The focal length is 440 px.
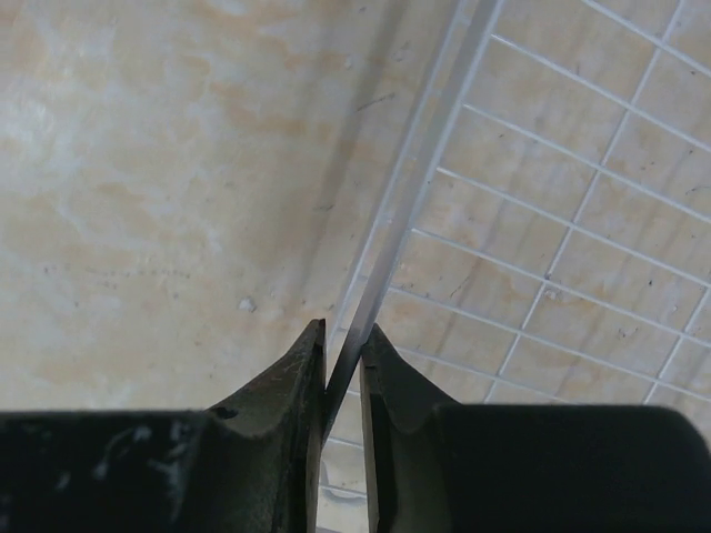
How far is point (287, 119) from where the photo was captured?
0.21 meters

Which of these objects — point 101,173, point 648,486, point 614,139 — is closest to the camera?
point 648,486

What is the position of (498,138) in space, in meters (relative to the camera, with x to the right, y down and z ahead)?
(0.073, -0.068, 0.222)

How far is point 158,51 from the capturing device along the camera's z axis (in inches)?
7.54

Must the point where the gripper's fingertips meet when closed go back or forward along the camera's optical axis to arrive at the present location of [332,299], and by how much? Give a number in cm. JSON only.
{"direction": "forward", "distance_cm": 8.5}

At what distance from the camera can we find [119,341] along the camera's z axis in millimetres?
224

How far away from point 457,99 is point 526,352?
5.91 inches

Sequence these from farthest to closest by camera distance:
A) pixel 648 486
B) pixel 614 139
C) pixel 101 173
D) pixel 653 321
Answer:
pixel 653 321
pixel 614 139
pixel 101 173
pixel 648 486

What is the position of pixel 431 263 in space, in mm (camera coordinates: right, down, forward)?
(41, -4, 236)

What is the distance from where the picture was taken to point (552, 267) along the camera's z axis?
246 millimetres

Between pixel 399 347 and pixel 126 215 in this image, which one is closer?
pixel 126 215

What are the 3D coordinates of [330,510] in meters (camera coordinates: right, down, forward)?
(-0.016, 0.151, 0.271)

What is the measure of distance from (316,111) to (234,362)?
0.451ft

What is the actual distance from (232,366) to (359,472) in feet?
0.34

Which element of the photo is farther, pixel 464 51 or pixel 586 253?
pixel 586 253

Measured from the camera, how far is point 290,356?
0.11 m

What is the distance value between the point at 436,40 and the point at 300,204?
102 mm

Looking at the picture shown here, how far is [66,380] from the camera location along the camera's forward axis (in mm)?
226

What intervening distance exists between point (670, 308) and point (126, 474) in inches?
12.35

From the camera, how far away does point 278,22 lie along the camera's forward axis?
0.20m

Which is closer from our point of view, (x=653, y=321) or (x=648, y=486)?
(x=648, y=486)

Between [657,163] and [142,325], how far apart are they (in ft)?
0.95

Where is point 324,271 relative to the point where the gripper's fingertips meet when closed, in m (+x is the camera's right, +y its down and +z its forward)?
(-0.012, -0.020, 0.080)

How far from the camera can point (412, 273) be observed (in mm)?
236

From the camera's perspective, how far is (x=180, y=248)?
0.22 m

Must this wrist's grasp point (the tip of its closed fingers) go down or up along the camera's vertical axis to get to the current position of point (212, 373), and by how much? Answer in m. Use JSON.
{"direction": "down", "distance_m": 0.036}

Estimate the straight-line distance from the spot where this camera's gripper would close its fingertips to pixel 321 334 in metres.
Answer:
0.02
